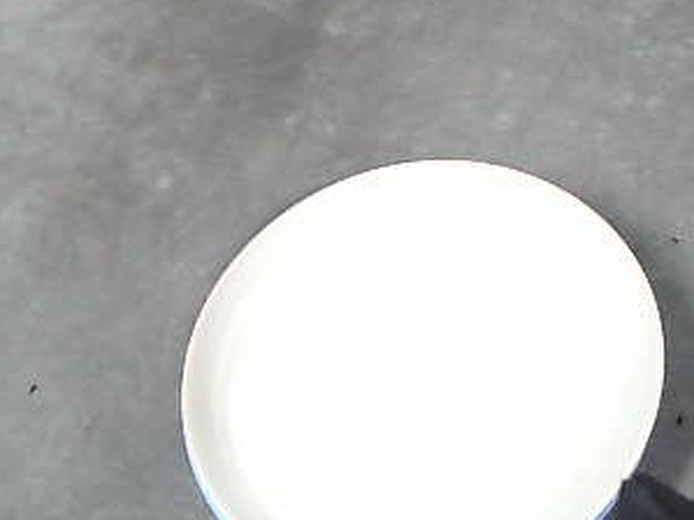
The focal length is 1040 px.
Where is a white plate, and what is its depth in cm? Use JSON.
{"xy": [425, 365], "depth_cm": 45.9}
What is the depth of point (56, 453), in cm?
49.9
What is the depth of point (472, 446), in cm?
43.5
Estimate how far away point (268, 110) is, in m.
0.574
